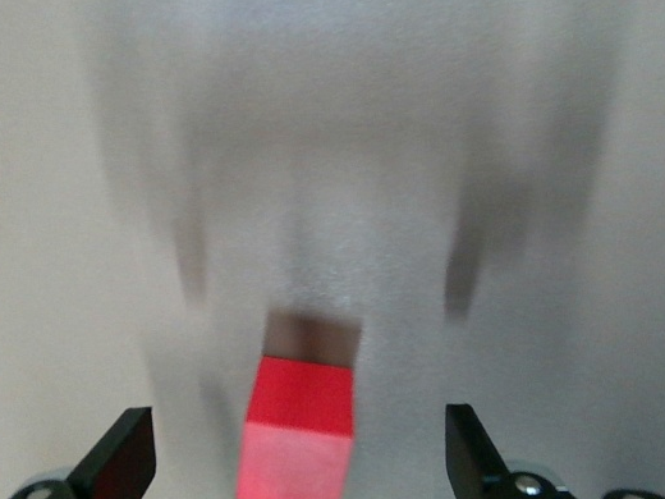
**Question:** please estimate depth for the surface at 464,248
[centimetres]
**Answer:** 16.7 centimetres or so.

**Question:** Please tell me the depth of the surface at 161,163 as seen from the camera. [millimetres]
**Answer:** It's roughly 162 millimetres from the lens.

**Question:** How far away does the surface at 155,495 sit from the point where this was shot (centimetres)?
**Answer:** The depth is 22.4 centimetres.

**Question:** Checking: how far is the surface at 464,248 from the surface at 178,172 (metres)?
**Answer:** Looks like 0.099 metres.

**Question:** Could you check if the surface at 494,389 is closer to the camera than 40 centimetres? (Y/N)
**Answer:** Y

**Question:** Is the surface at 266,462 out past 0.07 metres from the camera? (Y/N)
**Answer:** Y

